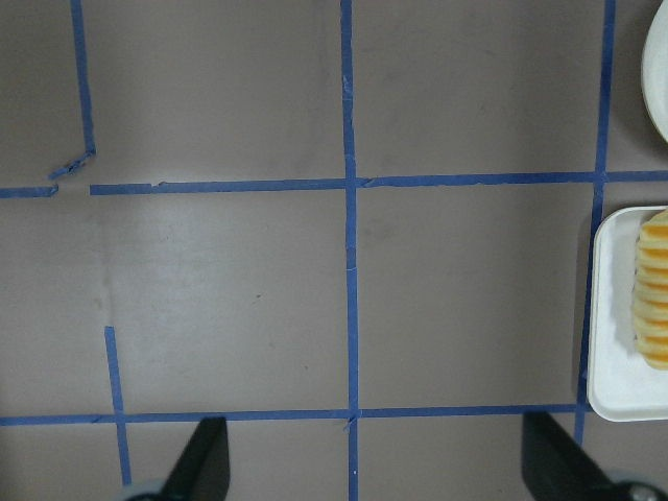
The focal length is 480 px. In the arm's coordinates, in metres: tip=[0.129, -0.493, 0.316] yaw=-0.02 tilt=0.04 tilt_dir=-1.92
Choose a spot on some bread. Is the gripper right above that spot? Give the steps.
Bread: pixel (650, 289)
Going straight down, the gripper lands at: (353, 268)
Offset right in the image ≈ 0.278 m
Offset up in the image ≈ -0.020 m
Image right, in the arm's axes = (cos(yaw), sin(yaw)) = (cos(-0.02), sin(-0.02)) = (1.000, -0.020)
Image up, in the arm's axes = (-sin(yaw), cos(yaw)) = (0.020, 1.000)
Move = offset right · image right + offset up · image up = 0.278 · (1.000, -0.020) + (-0.020) · (0.020, 1.000) = (0.278, -0.026) m
New position = tip + move = (0.129, -0.493) + (0.278, -0.026) = (0.407, -0.519) m
Length of the move = √(0.278² + (-0.026)²) = 0.279 m
Lined up (within 0.02 m)? 0.279 ≥ 0.02, so no
